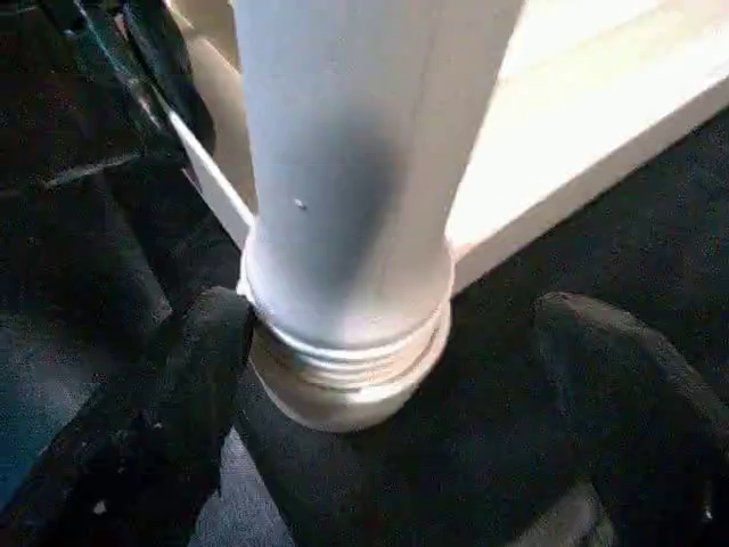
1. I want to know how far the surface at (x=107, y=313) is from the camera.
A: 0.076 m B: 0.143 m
B: 0.143 m
